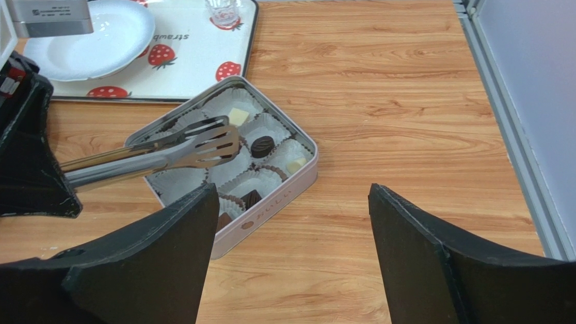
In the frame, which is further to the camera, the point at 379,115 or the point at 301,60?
the point at 301,60

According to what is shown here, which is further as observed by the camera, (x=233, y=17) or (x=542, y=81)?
(x=233, y=17)

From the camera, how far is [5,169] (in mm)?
223

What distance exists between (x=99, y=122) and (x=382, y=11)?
20.73 inches

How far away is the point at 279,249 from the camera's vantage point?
39.4cm

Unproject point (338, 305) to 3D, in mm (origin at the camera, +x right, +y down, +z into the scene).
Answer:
(55, 154, 360)

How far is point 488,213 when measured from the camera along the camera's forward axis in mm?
401

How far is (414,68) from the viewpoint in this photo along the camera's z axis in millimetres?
532

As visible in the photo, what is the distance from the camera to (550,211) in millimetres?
446

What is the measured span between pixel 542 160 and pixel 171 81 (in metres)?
0.58

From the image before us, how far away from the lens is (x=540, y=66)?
0.48m

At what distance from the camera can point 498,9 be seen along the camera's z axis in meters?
0.58

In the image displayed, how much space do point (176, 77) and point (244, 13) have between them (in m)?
0.18

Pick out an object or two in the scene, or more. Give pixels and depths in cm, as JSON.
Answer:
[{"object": "tin", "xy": [267, 213], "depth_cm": 39.6}]

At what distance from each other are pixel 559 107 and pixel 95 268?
1.848 ft

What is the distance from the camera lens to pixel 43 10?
201 mm

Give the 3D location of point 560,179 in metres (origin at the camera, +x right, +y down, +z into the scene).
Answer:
(0.371, 0.024, 0.441)

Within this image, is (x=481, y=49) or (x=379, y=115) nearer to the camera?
(x=379, y=115)
